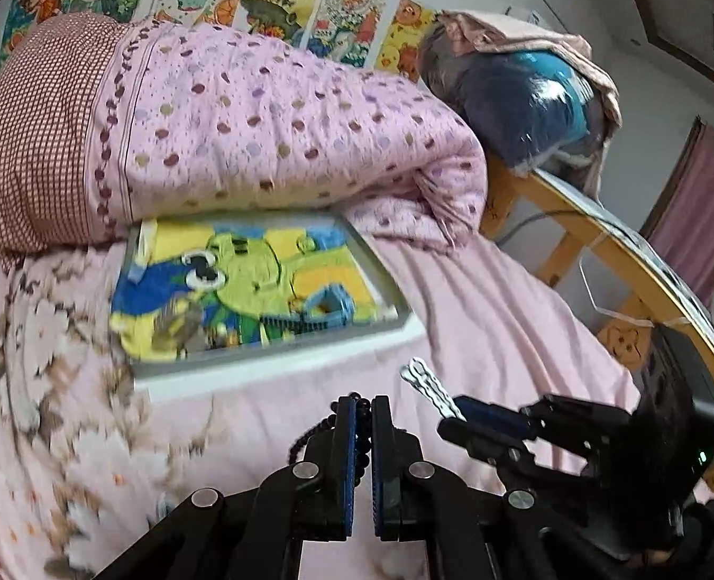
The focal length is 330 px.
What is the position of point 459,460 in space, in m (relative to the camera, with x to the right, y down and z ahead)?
(0.111, 0.180, 0.300)

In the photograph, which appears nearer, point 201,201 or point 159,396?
point 159,396

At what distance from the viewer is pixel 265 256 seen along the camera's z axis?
0.46m

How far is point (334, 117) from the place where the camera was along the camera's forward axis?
43.0cm

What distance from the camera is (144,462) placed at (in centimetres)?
20.7

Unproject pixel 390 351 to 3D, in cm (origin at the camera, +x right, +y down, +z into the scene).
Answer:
(4.1, 7.6, 39.8)

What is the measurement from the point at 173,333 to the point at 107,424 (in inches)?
4.55

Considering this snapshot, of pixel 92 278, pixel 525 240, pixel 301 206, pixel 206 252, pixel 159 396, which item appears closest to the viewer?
pixel 159 396

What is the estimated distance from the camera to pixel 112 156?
11.47 inches

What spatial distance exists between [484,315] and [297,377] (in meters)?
0.32

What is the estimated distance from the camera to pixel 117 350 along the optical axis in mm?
272

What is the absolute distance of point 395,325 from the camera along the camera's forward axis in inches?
16.42

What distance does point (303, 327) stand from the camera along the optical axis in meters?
0.36

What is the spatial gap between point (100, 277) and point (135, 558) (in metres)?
0.42

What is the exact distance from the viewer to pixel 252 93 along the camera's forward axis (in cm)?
38.2

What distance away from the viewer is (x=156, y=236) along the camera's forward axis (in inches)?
15.40

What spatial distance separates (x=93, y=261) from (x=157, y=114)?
0.22m

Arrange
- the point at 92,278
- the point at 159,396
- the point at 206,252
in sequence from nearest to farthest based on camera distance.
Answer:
the point at 159,396 → the point at 92,278 → the point at 206,252

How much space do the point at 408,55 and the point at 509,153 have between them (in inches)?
35.90

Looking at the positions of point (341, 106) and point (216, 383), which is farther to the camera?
point (341, 106)

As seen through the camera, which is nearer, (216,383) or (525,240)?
(216,383)

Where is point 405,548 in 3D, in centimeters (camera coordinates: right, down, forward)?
(4.3, 22.3, 21.5)

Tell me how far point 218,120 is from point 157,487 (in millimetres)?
419
